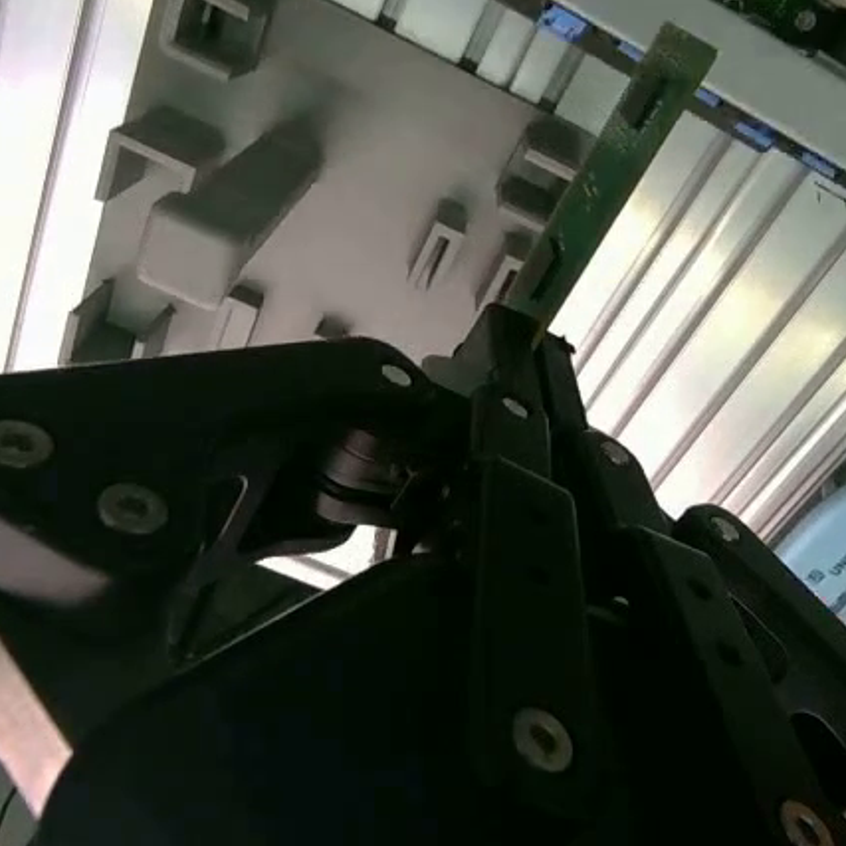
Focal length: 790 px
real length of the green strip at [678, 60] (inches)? Approx. 2.4 in
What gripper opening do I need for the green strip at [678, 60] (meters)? Approx. 0.011 m
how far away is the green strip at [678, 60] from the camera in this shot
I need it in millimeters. Approx. 149 mm
